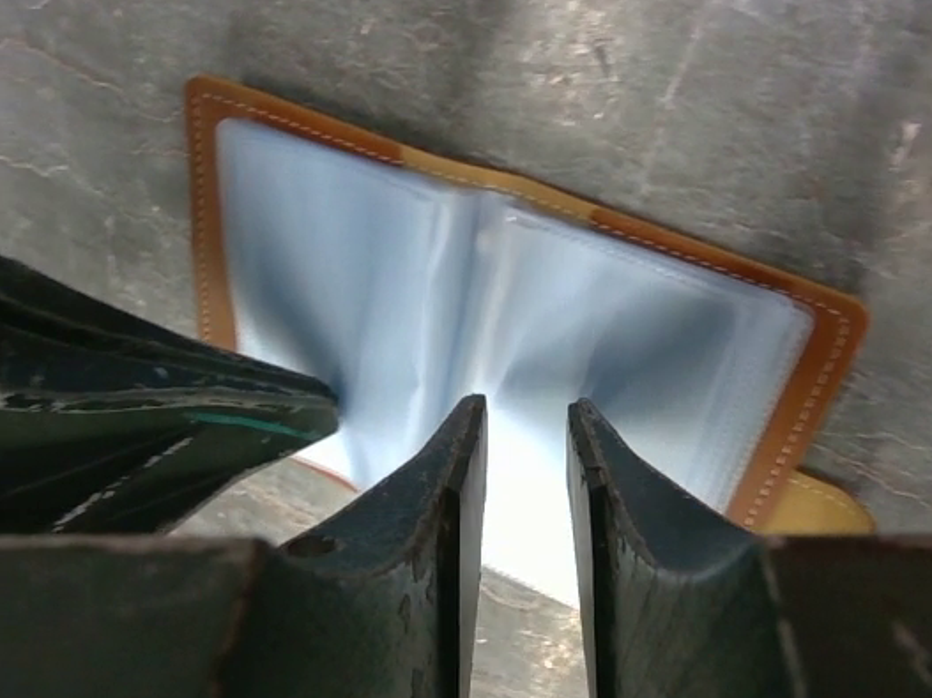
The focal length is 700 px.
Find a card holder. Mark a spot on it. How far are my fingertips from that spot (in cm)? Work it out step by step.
Where the fingertips would meet: pixel (524, 413), depth ≈ 14.9 cm
Card holder: pixel (398, 274), depth ≈ 16.1 cm
Ahead = object depth − fingertip depth = 16.1 − 14.9 = 1.2 cm
Right of the fingertips ≈ -2.9 cm
Down from the fingertips ≈ -3.1 cm
Distance = √(ahead² + right² + down²) = √(1.2² + (-2.9)² + (-3.1)²) = 4.4 cm
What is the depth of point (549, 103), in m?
0.14
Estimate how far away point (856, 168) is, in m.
0.12
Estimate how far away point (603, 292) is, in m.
0.15
